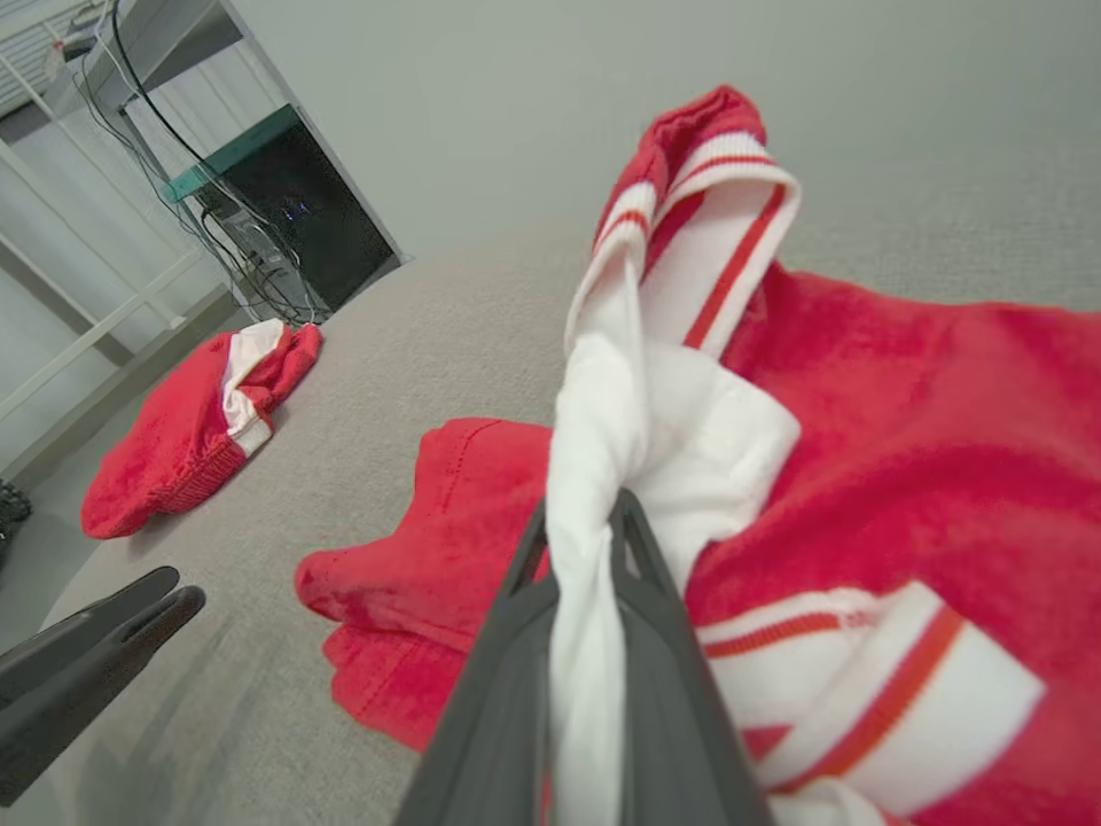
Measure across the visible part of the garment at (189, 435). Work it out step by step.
True span: about 19.1 cm
Endpoints: (92, 536), (292, 329)
Apparent span = sqrt((292 - 92)^2 + (536 - 329)^2) = 288 px
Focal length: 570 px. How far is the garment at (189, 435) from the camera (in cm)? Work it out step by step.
Distance from the camera = focal length * true span / apparent span = 570 * 19.1 / 288 = 37.8 cm
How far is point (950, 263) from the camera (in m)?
0.221
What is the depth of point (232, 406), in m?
0.387
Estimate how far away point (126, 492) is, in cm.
34.8
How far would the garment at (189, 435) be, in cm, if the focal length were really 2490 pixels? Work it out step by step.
Distance from the camera = focal length * true span / apparent span = 2490 * 19.1 / 288 = 165.1 cm
